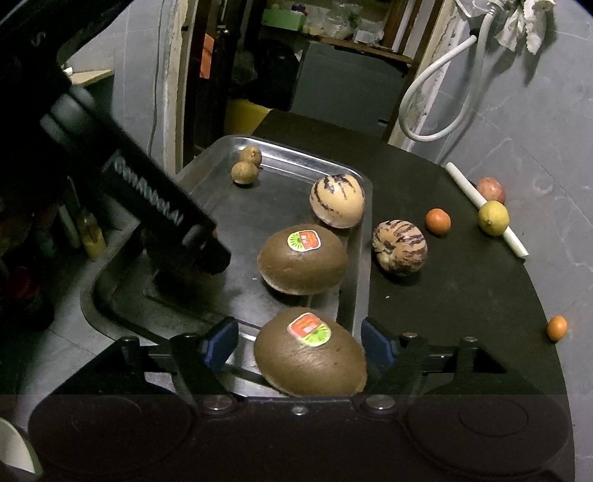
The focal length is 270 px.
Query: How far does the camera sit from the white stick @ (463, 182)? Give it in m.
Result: about 0.456 m
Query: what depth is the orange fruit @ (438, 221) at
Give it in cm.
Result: about 31.2 cm
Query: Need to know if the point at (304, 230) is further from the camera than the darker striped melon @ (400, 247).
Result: nope
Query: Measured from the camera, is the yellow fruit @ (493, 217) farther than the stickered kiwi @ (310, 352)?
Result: yep
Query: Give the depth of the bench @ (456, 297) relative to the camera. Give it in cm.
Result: about 26.1 cm
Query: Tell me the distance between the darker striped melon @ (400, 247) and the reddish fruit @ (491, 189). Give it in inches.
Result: about 13.9 in
